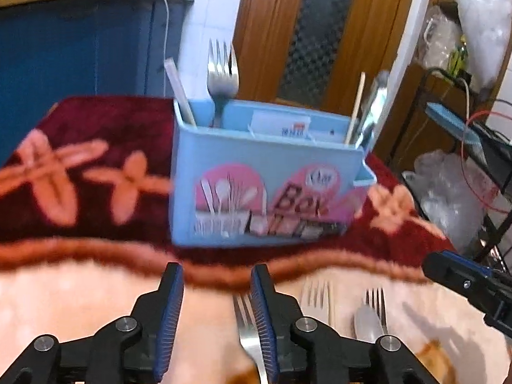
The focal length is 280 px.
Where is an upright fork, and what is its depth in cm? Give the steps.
Pixel: (222, 75)
Endpoints: (206, 83), (239, 83)
Apparent size = 239 - 206 = 33 px
True size ≈ 2.6 cm
Distance = focal length × true size / apparent size = 280 × 2.6 / 33 = 22.1 cm
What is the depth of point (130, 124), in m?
0.372
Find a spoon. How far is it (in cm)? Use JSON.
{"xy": [366, 321], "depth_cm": 18.5}
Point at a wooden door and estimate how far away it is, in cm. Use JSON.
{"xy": [330, 2], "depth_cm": 104.3}
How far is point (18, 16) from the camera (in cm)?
40.6
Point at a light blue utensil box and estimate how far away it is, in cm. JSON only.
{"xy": [262, 179], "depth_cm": 19.9}
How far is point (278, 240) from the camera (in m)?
0.247
